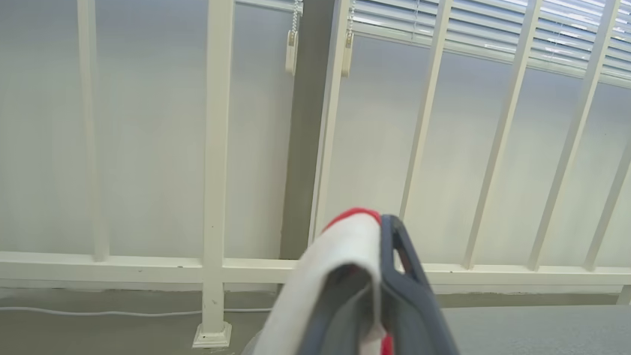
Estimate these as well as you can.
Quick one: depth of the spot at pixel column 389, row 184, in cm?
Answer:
101.1 cm.
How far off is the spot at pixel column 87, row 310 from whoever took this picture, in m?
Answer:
0.872 m.
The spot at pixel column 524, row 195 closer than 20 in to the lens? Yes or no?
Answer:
No.
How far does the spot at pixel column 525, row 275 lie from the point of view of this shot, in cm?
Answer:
82.0 cm.
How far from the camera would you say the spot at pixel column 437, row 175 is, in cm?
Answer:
101.4 cm.
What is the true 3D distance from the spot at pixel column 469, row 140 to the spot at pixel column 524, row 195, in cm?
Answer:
24.8 cm.
